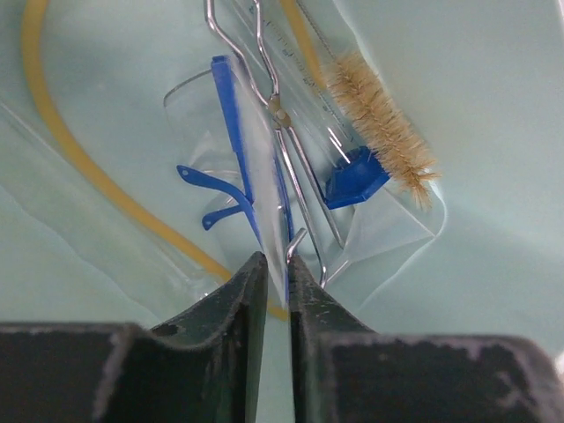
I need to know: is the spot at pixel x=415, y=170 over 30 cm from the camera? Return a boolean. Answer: false
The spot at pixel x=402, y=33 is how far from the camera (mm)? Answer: Estimated at 168 mm.
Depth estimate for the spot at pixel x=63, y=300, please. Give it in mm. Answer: About 226 mm from the camera.
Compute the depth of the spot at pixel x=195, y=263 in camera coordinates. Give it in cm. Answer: The spot at pixel x=195, y=263 sits about 24.5 cm away.
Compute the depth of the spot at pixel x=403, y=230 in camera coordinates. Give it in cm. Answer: 26.5 cm or so.
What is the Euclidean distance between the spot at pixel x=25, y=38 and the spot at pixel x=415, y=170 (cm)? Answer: ~21.0 cm
